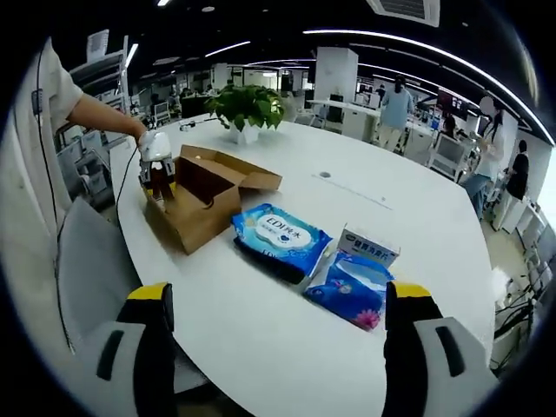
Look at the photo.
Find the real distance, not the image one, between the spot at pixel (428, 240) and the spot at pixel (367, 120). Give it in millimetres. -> About 3037 mm apart.
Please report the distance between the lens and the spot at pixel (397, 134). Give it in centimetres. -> It's roughly 214.1 cm from the lens.
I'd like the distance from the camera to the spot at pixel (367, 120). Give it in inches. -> 105.9 in or so.
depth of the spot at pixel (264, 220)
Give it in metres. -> Depth: 0.359 m.
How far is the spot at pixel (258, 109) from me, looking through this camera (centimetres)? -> That's 71.8 cm.
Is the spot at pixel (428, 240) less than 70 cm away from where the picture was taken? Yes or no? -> Yes.
